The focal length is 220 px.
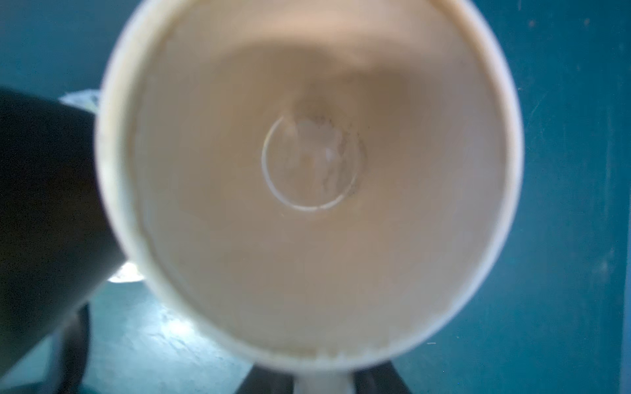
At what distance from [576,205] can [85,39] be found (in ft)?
1.120

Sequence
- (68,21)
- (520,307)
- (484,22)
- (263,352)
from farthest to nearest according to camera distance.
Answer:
(520,307)
(484,22)
(68,21)
(263,352)

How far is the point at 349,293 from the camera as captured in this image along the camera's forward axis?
0.067 metres

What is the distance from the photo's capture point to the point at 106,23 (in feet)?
0.396

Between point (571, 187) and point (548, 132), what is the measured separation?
4.6 centimetres

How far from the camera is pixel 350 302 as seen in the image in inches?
2.53

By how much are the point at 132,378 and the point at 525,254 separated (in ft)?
0.983

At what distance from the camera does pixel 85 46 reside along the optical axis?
0.397 feet

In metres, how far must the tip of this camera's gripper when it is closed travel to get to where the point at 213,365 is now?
0.122

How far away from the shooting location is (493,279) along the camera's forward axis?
0.563ft

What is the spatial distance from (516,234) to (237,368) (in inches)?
8.96

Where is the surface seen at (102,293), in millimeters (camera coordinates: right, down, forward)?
(-139, 67, 143)

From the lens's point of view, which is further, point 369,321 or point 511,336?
point 511,336

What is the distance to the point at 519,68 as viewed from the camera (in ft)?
0.485

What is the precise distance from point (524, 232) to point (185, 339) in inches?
10.20

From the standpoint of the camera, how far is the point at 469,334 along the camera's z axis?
0.177 m

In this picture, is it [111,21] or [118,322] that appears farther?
[118,322]

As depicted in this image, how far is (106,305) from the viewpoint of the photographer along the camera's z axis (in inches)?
5.70

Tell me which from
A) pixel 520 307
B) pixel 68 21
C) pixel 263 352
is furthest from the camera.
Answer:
pixel 520 307

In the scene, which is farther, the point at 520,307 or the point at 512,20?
the point at 520,307

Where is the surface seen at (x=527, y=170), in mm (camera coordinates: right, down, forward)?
(153, -8, 160)

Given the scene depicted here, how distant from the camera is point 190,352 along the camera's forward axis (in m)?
0.156

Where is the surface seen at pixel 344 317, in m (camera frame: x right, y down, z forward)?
(0.008, 0.035, 0.061)

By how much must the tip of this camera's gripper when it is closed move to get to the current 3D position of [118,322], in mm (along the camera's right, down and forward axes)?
(-131, 37, 53)

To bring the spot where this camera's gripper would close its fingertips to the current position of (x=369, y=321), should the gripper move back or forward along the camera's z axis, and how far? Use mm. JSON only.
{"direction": "back", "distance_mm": 36}

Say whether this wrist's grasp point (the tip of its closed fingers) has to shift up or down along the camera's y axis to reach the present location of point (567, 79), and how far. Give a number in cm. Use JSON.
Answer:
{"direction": "up", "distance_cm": 11.7}
